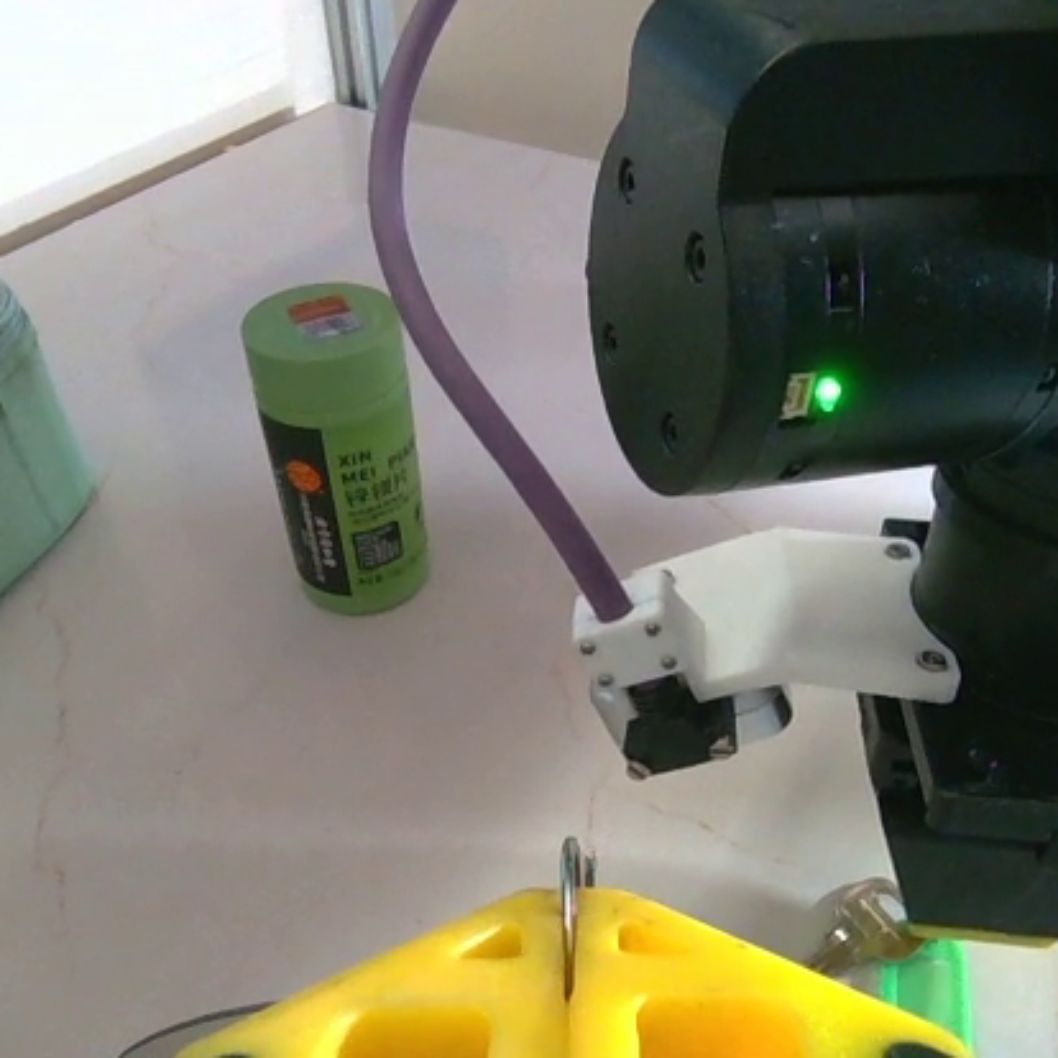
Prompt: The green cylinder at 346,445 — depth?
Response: 12.4 in

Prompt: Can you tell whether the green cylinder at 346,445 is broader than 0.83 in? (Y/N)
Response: Y

